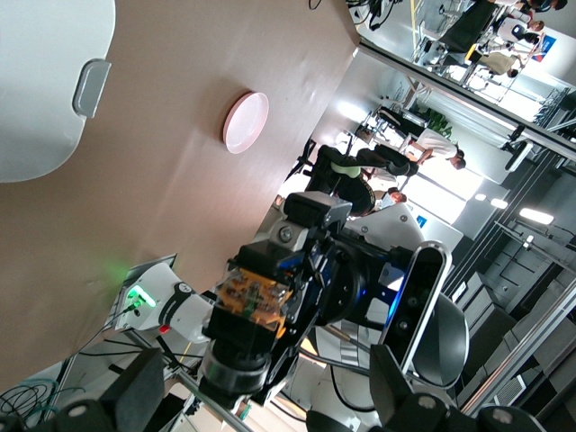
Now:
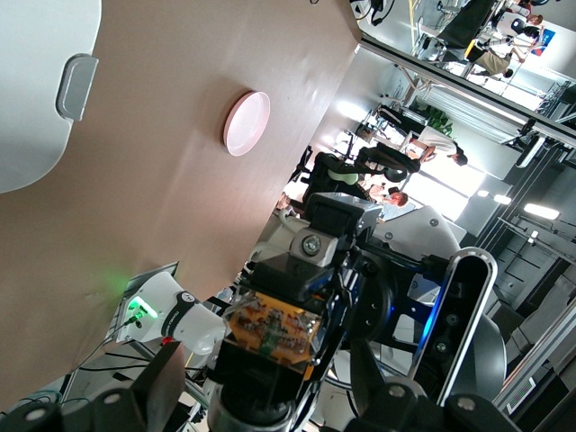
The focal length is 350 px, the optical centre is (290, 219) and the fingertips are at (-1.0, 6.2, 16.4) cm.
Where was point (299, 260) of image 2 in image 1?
[276, 246]
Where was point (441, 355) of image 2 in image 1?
[403, 332]
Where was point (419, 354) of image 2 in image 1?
[385, 330]
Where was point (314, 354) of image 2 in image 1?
[284, 317]
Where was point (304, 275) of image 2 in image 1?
[278, 257]
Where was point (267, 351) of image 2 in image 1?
[248, 313]
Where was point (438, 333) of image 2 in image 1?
[401, 313]
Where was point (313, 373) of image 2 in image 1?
[286, 334]
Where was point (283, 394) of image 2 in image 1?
[260, 347]
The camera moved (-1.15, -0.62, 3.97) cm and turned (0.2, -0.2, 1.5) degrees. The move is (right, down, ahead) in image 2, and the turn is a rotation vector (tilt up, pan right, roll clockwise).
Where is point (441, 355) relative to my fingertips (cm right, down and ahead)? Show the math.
In image 1: (403, 332)
Lens distortion: small
Without the rotation = (403, 332) rotated by (-0.2, 0.2, -1.5) degrees = (407, 330)
Disparity in x = 407 - 441 = -34 px
Pixels from centre = 407 - 290 = 117 px
Depth = (focal length * move right - pixels from centre * move ahead) / disparity = (350 * (-1.15) - 117 * 3.97) / (-34) = (-402.5 - 464.49) / (-34) = -866.99 / (-34) = 25.5 cm
Right of the camera = (x - centre x) * depth / focal length = (441 - 290) * 25.5 / 350 = 11.0 cm
Down from the camera = (y - centre y) * depth / focal length = (355 - 219) * 25.5 / 350 = 9.9 cm
Offset = (right, down, depth) - fingertips = (11.0, 9.9, 25.5) - (-1.0, 6.2, 16.4) = (12.0, 3.7, 9.1) cm
Would the fingertips close on that exact spot? no
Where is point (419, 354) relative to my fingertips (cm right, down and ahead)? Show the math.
In image 1: (385, 330)
Lens distortion: small
Without the rotation = (385, 330) rotated by (-0.2, 0.2, -1.5) degrees = (389, 329)
Disparity in x = 389 - 419 = -30 px
Pixels from centre = 389 - 290 = 99 px
Depth = (focal length * move right - pixels from centre * move ahead) / disparity = (350 * (-1.15) - 99 * 3.97) / (-30) = (-402.5 - 393.03) / (-30) = -795.53 / (-30) = 26.5 cm
Right of the camera ~ 9.9 cm
Down from the camera ~ 10.3 cm
Offset = (right, down, depth) - fingertips = (9.9, 10.3, 26.5) - (-1.0, 6.2, 16.4) = (10.9, 4.1, 10.1) cm
Would the fingertips close on that exact spot? no
